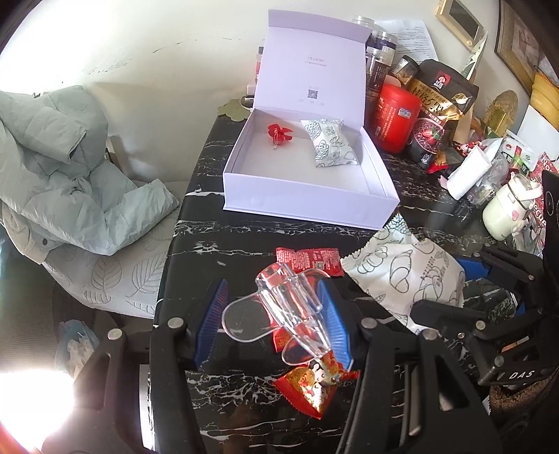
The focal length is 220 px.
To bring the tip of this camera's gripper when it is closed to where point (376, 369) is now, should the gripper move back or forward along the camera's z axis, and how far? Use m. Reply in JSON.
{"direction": "back", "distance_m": 0.081}

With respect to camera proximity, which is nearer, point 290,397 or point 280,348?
point 290,397

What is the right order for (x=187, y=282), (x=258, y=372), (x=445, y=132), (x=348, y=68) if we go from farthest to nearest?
(x=445, y=132) > (x=348, y=68) > (x=187, y=282) > (x=258, y=372)

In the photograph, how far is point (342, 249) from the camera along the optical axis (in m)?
0.257

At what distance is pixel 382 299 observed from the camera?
0.386 ft

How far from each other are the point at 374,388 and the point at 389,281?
0.083m

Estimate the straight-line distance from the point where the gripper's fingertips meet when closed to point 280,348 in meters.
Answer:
0.084

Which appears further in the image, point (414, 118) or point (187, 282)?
point (414, 118)

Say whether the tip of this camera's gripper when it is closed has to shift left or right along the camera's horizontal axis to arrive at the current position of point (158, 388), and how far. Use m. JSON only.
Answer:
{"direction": "left", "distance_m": 0.032}

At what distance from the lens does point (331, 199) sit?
0.816 ft

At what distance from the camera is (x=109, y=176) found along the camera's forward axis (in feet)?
1.877

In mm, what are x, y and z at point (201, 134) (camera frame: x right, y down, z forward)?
(-236, -293, 639)

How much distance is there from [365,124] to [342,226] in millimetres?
316

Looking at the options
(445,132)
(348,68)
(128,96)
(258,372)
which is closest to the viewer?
(258,372)

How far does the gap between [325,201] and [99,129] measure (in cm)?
71.4

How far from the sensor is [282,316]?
11.0cm

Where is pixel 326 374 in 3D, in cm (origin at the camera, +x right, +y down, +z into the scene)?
(4.5, 12.6, 14.3)

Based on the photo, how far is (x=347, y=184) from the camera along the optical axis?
1.097 ft

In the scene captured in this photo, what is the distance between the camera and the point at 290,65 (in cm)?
35.2

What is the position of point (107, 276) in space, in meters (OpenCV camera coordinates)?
(-0.457, 0.147, 0.452)

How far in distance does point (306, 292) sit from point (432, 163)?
50.6cm

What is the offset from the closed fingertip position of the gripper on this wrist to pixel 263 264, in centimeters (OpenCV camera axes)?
(-1.0, 1.1, 10.5)

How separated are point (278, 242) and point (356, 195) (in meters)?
0.109

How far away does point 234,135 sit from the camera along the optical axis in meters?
0.411

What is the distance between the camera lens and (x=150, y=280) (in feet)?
1.586

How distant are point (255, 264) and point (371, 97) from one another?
0.440m

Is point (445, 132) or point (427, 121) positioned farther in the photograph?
point (445, 132)
